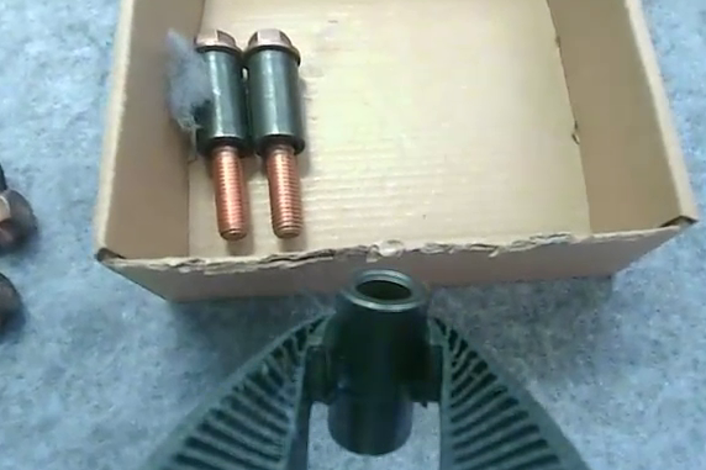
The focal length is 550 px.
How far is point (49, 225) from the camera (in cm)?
18.5
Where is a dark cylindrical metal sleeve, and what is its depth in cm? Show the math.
Location: (273, 67)
Opposite edges: (248, 103), (300, 98)
Apparent span = √((300 − 248)² + (103 − 98)²) = 52 px
Real span ≈ 1.7 cm
Distance from the camera = focal length × real span ÷ apparent span = 550 × 1.7 ÷ 52 = 18.0 cm
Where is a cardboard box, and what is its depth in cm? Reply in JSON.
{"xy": [493, 138], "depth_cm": 20.4}
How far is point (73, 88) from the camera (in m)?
0.204
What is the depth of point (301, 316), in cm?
17.9
